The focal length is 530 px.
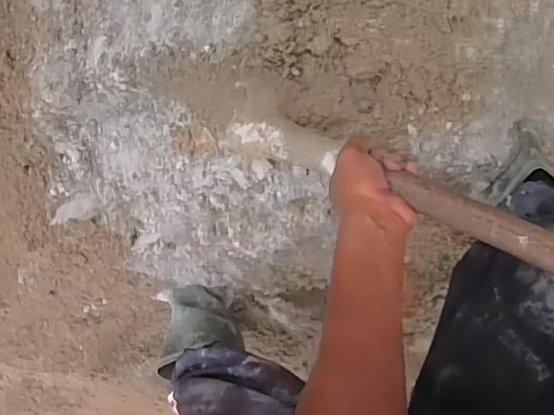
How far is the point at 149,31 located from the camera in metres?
0.691

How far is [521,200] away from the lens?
665 mm

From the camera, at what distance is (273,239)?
75.4 centimetres

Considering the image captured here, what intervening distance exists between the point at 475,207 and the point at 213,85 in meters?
0.404

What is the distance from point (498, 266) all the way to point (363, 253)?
0.262 metres

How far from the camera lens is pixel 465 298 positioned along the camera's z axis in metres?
0.605

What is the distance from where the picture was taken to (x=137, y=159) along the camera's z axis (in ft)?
2.783

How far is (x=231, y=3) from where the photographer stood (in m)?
0.664

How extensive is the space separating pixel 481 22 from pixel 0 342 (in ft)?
4.080

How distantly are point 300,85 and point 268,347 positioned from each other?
25.80 inches

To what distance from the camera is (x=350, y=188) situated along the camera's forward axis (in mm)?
470

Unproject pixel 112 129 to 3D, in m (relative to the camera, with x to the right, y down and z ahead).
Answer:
(-0.287, -0.138, 0.872)

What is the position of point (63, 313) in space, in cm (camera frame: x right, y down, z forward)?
(-51.0, 23.2, 114.6)

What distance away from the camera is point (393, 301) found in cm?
41.6

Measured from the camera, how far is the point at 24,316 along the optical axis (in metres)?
1.128

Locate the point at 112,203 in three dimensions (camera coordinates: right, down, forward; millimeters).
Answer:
(-291, -11, 896)
